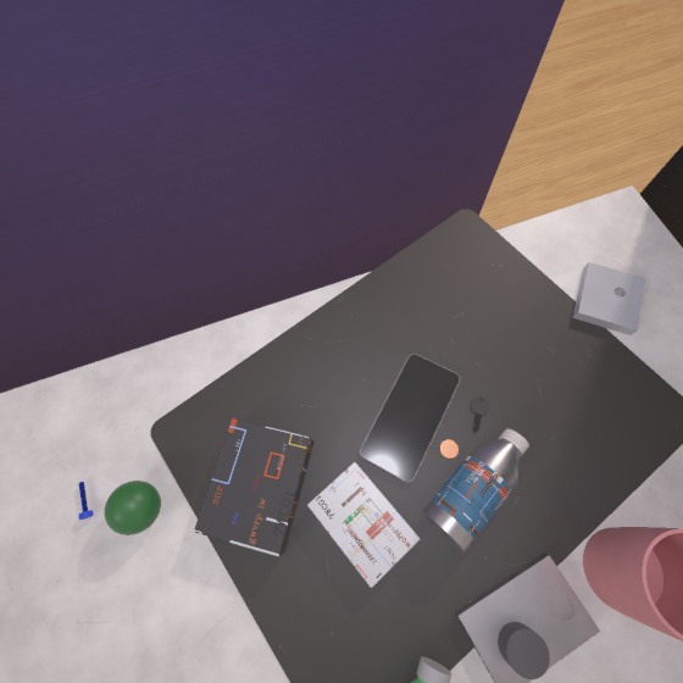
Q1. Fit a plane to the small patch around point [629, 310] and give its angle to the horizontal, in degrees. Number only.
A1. 0

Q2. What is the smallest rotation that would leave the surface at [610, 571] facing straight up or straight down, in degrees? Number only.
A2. 88

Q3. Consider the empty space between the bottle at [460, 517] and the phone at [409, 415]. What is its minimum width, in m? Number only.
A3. 0.030

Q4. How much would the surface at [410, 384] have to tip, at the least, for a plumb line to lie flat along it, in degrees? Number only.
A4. 90

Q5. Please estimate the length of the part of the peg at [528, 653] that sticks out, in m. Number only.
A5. 0.027

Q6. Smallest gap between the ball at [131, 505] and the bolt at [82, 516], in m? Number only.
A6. 0.034

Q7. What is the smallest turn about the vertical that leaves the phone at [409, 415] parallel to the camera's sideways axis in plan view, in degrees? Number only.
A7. 61

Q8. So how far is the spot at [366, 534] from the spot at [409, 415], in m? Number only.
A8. 0.144

